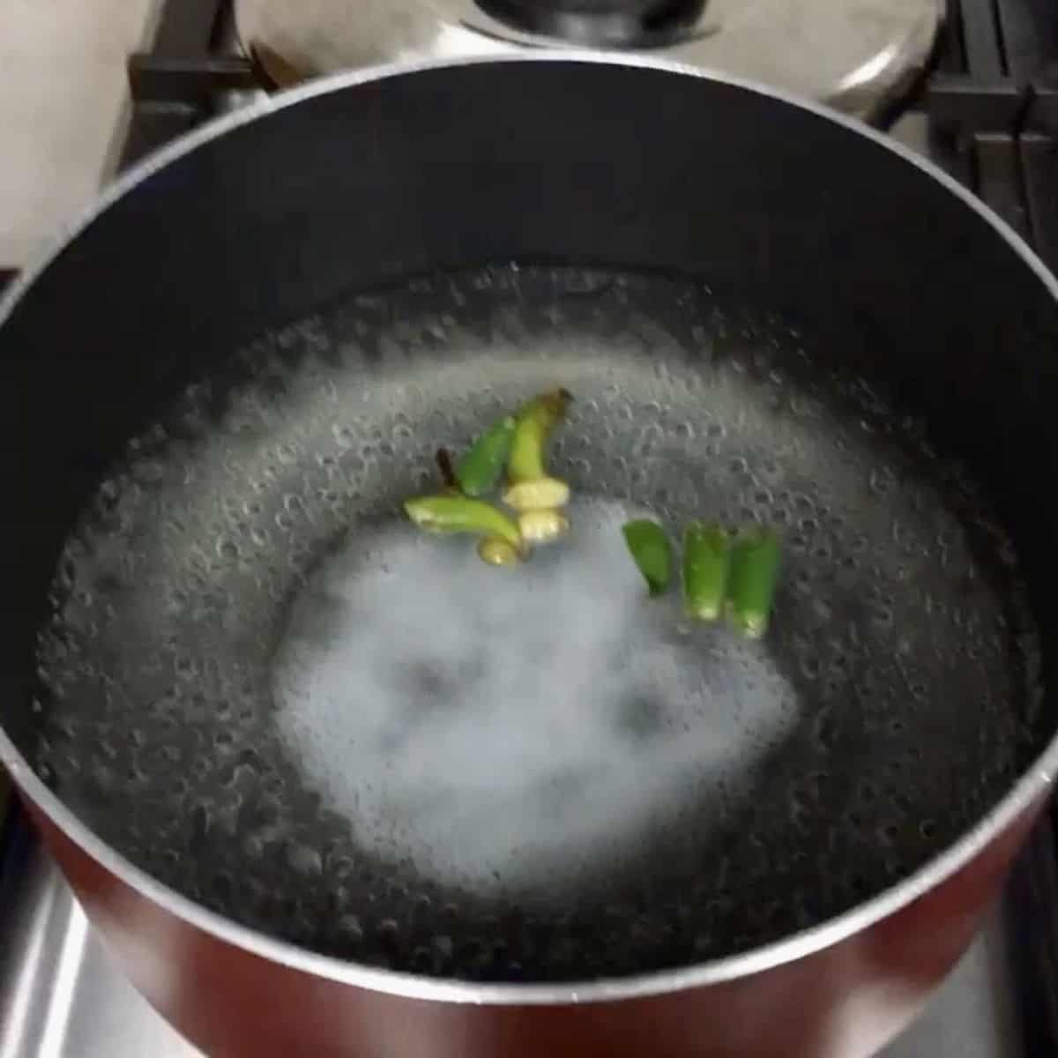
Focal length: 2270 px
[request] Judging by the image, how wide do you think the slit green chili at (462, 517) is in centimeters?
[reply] 0.7
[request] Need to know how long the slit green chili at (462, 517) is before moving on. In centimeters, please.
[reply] 2.2
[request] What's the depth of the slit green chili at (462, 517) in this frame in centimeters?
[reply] 43.2
